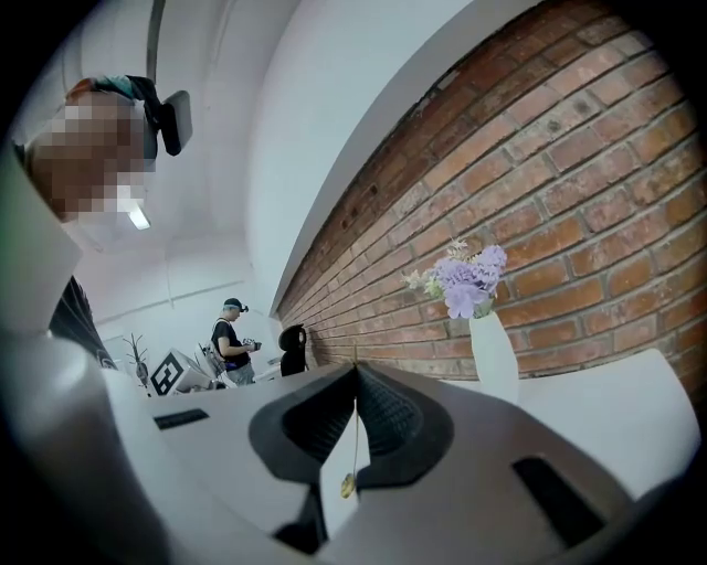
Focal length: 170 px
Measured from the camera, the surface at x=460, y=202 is 0.318 metres away.
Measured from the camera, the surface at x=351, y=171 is 0.459 metres away.
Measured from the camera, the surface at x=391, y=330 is 0.586 metres away.
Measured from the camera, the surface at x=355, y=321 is 0.771 metres away.
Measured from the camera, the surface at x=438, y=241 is 0.384 metres away.
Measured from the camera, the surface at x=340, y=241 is 0.713 metres away.
